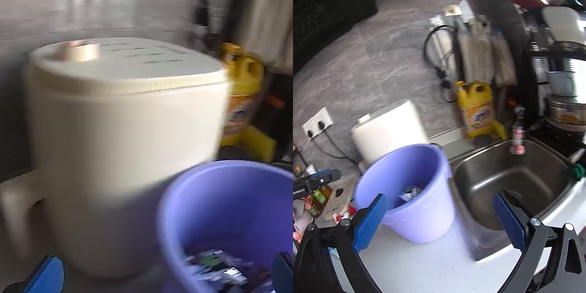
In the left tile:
Straight-line distance, the cream appliance @ (122, 163) to the purple bucket @ (258, 251)? Answer in centimeters. Answer in JSON. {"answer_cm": 21.7}
How far does the camera sit from the purple bucket @ (258, 251)? Answer in centimeters. Answer in JSON. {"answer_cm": 30.4}
Between the surface at (9, 55) and the surface at (220, 53), how far is it? Answer in centimeters. Answer in JSON. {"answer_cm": 39.0}
Verify: the surface at (197, 152) has smaller depth from the camera than the cream appliance @ (122, 163). Answer in JSON. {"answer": false}
Estimate how far the surface at (278, 165) lies from the surface at (197, 152) in the physical scene. Answer in centimeters. Answer in JSON. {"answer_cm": 42.5}
